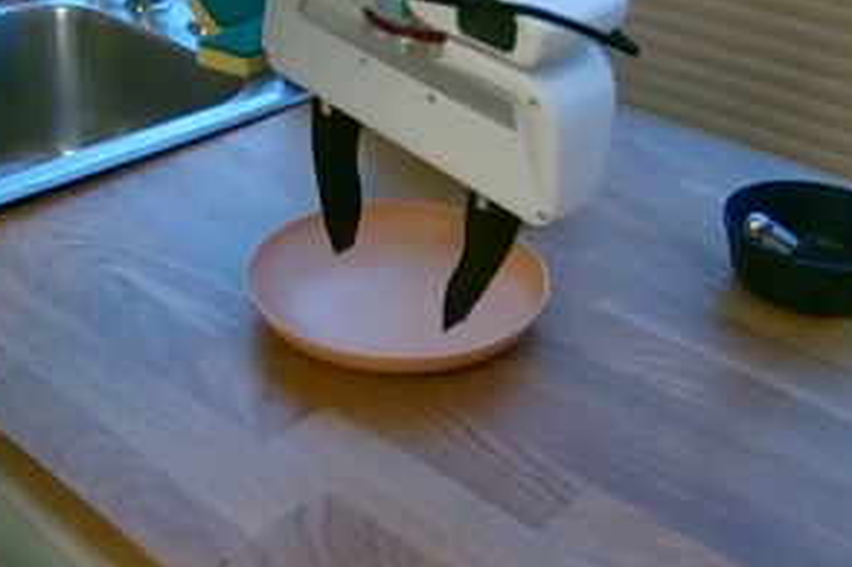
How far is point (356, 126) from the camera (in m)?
0.600
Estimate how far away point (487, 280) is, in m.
0.586
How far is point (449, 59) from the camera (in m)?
0.517
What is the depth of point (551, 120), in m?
0.477
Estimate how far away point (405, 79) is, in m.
0.539
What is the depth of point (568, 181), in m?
0.492
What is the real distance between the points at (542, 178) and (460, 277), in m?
0.092
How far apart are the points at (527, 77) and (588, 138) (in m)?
0.040
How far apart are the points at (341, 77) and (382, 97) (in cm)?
2.8
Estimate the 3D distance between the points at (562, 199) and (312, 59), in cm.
16.0
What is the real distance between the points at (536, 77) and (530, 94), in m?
0.013
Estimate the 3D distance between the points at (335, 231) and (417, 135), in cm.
10.7
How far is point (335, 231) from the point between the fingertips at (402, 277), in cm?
4.6
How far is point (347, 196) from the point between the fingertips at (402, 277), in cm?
5.4
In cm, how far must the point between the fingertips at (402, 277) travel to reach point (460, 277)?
5.8
